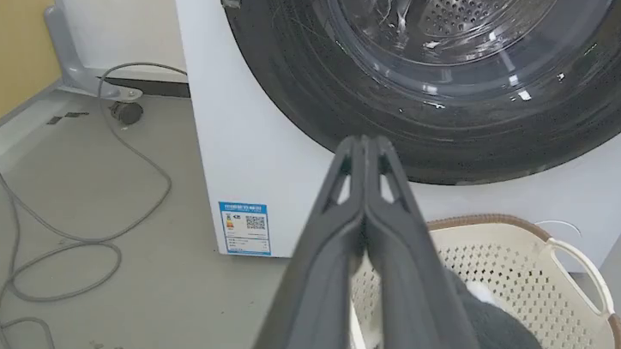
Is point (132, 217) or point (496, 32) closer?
point (496, 32)

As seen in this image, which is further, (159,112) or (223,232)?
(159,112)

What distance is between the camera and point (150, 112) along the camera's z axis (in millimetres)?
1107

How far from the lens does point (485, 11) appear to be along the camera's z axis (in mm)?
446

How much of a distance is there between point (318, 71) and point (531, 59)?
254 mm

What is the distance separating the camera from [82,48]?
1.107 metres

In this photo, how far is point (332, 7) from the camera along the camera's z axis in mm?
449

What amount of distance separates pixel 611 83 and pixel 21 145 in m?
1.143

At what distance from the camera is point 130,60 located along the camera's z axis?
1.113 metres

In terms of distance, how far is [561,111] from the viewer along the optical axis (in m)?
0.436

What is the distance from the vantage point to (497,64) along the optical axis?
0.475 meters

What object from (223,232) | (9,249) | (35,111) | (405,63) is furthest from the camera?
(35,111)

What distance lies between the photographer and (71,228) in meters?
0.810

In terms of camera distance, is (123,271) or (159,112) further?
(159,112)

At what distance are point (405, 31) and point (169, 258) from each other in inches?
20.90

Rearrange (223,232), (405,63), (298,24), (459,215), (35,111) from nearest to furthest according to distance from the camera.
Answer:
(298,24), (405,63), (459,215), (223,232), (35,111)

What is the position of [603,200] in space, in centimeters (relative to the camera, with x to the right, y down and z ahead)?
(40.7, 4.0, 53.8)

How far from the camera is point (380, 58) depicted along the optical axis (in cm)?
48.7

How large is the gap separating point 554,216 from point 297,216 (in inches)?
14.61

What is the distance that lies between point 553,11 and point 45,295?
0.811m

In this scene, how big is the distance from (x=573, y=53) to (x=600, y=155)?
0.512 ft

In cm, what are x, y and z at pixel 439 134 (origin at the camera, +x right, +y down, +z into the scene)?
(15.3, -4.7, 48.4)

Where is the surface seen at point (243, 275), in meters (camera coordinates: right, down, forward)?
(-0.104, 0.158, 0.712)
